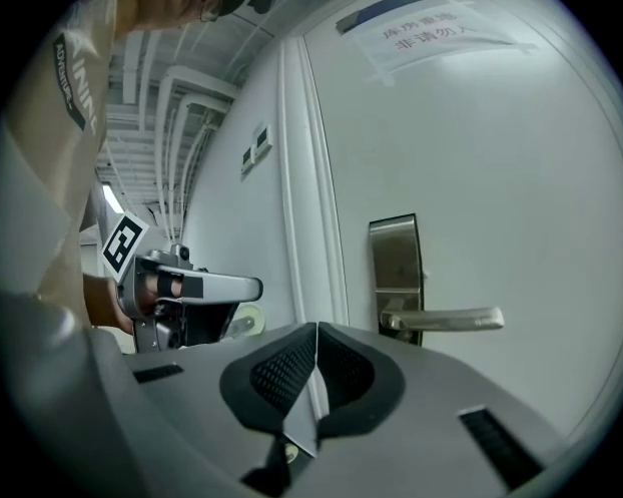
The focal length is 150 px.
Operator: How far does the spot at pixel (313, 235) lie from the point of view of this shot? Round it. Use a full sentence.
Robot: Along the camera's viewing axis, the spot at pixel (313, 235) is 30cm out.
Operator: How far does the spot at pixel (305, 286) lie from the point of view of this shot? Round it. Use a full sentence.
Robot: Along the camera's viewing axis, the spot at pixel (305, 286) is 30cm out.
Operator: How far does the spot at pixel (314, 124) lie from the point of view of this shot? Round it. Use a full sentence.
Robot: Along the camera's viewing axis, the spot at pixel (314, 124) is 29cm out.
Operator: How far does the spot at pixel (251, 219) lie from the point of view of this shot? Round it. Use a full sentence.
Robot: Along the camera's viewing axis, the spot at pixel (251, 219) is 50cm out.
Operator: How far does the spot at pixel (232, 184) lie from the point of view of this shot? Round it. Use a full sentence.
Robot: Along the camera's viewing axis, the spot at pixel (232, 184) is 64cm out.
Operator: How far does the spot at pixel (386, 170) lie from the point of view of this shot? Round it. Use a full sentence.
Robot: Along the camera's viewing axis, the spot at pixel (386, 170) is 21cm out.
